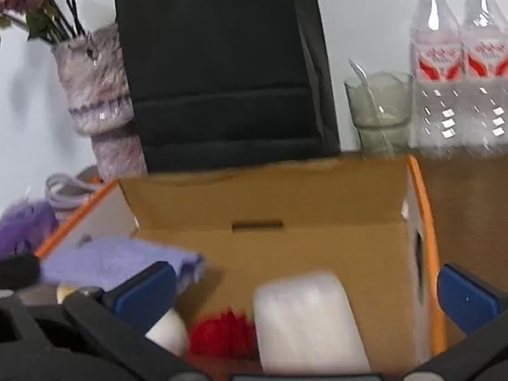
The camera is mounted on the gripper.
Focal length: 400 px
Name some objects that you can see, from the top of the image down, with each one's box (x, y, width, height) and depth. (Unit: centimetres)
- flower vase: [54, 24, 93, 156], 49.9 cm
- glass cup: [344, 72, 68, 84], 48.8 cm
- cardboard storage box: [38, 158, 409, 215], 40.4 cm
- purple cloth: [41, 236, 163, 56], 29.8 cm
- red object: [190, 310, 67, 50], 25.0 cm

